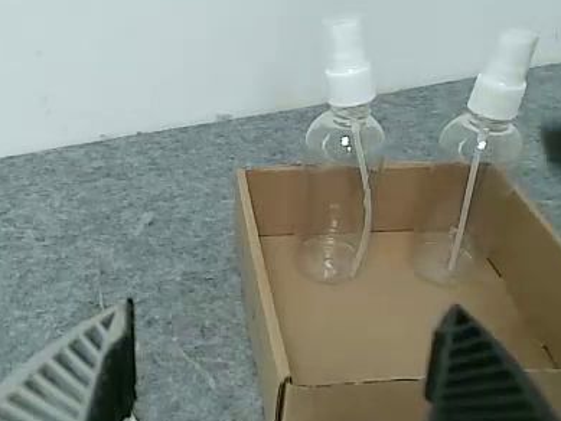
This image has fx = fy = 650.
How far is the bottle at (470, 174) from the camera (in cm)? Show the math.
Physical size ≈ 14.3 cm
Edge pixels: (435, 282), (519, 29)
Size in pixels = √((519 − 435)² + (282 − 29)²) = 267 px
Depth = focal length × physical size / size in pixels = 650 × 14.3 / 267 = 34.8 cm
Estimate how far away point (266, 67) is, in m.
0.53
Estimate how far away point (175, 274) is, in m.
0.38
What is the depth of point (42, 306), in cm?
36.1
